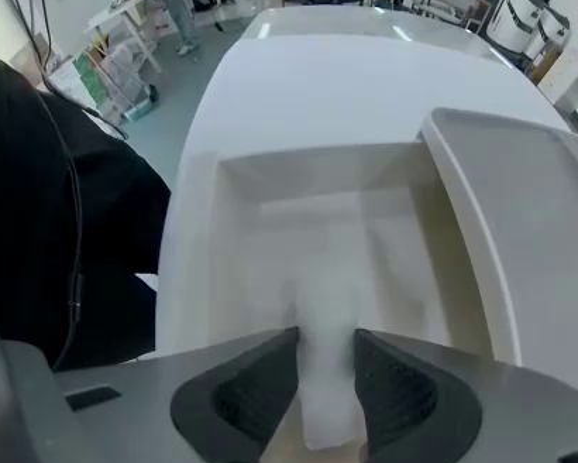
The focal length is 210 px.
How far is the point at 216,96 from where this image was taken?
0.272 meters

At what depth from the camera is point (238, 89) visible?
0.270m

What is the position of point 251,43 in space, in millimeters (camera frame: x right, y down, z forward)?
(-83, -343, 322)

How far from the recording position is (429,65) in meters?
0.255

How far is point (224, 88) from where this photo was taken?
10.89 inches

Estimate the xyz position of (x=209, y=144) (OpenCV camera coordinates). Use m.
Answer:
(-0.095, -0.100, 0.239)

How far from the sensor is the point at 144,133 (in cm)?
143.2

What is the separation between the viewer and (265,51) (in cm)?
30.3

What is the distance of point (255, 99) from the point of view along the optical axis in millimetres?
256

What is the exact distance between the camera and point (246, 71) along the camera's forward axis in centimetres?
28.6

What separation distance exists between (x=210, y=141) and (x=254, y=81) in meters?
0.120

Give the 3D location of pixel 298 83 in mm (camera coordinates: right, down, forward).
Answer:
(6, -200, 258)

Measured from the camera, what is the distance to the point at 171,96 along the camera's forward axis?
155.6 centimetres
